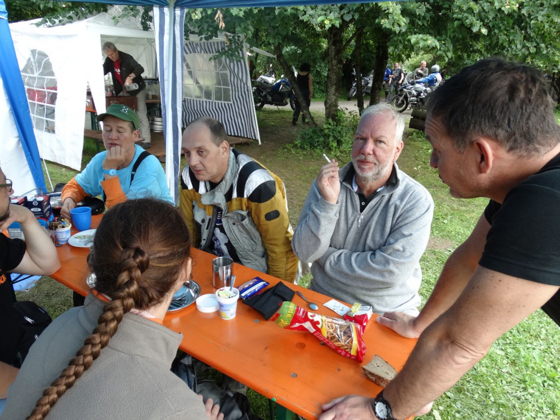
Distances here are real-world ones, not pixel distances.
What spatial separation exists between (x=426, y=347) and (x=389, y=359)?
0.41 meters

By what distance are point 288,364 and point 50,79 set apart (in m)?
7.22

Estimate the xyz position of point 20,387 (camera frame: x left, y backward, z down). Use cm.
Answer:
(75, -104, 51)

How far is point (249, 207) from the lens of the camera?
243 cm

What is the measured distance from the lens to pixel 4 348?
5.65 ft

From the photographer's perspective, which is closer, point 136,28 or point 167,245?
point 167,245

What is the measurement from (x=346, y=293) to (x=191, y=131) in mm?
1493

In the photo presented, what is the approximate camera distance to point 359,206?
2.21m

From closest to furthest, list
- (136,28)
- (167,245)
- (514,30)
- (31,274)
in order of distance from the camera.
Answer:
(167,245)
(31,274)
(514,30)
(136,28)

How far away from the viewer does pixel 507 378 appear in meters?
2.57

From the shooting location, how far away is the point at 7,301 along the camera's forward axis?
178 centimetres

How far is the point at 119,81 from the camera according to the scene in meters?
7.46

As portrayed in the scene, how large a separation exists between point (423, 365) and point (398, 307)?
1.11 meters

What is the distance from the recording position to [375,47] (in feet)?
30.0

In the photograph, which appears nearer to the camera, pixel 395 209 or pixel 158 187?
pixel 395 209

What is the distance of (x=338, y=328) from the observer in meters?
1.44

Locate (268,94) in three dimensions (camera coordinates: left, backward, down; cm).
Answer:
(45, -1372, -445)

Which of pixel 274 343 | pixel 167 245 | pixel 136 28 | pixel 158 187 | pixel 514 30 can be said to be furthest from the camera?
pixel 136 28

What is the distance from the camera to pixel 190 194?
265cm

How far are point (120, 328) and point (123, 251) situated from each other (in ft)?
0.72

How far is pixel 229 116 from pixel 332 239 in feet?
23.6

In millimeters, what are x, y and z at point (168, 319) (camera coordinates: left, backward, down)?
(510, -1633, 499)

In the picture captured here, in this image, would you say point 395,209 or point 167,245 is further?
point 395,209
